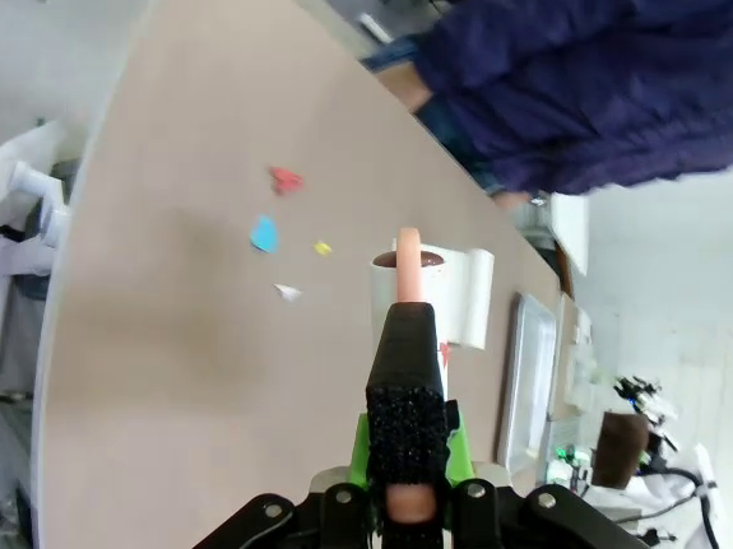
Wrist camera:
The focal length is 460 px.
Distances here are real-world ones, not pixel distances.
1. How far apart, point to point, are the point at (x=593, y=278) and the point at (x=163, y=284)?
Roughly 405.0cm
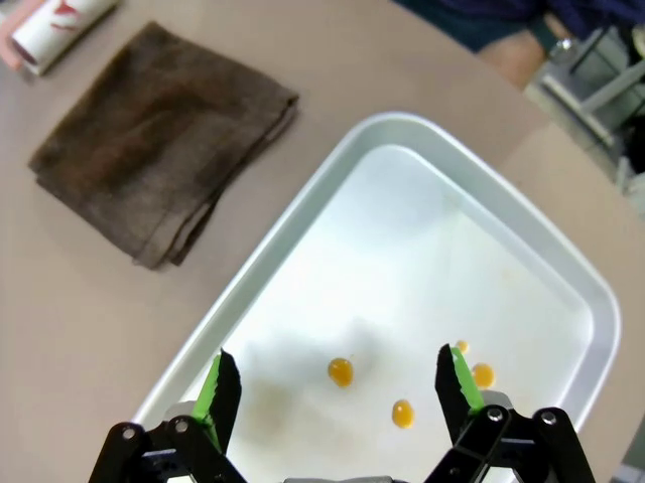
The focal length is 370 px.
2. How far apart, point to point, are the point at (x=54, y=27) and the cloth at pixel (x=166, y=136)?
Roughly 16.8cm
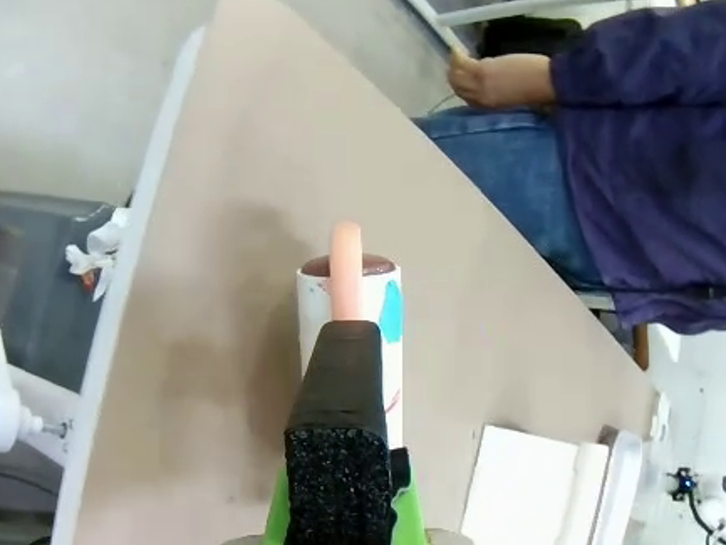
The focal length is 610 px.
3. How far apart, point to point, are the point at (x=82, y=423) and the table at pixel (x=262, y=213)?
Roughly 11.9cm
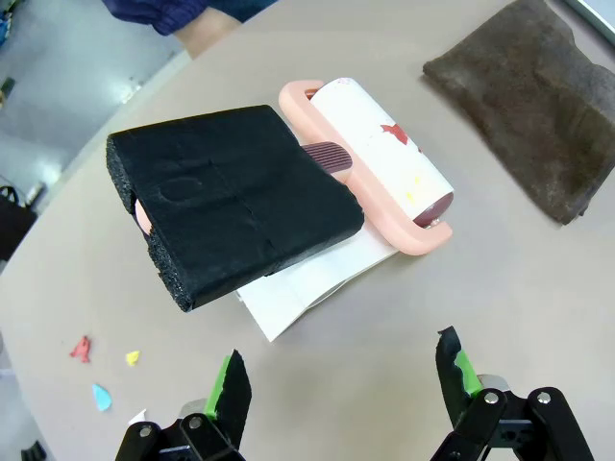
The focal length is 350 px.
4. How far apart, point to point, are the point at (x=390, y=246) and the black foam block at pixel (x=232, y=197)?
Roughly 9.8cm
